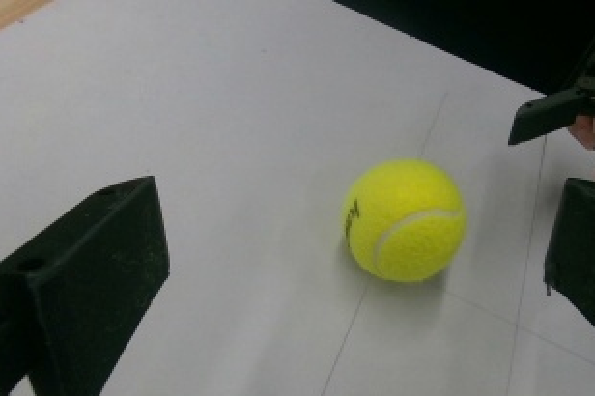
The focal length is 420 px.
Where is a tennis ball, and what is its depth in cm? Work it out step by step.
Location: (402, 211)
Edge pixels: (342, 220), (466, 220)
Size in pixels = 466 - 342 = 124 px
True size ≈ 6.4 cm
Distance from the camera = focal length × true size / size in pixels = 420 × 6.4 / 124 = 21.7 cm
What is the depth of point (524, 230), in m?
0.30
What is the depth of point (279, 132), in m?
0.30
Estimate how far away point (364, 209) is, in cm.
21.1
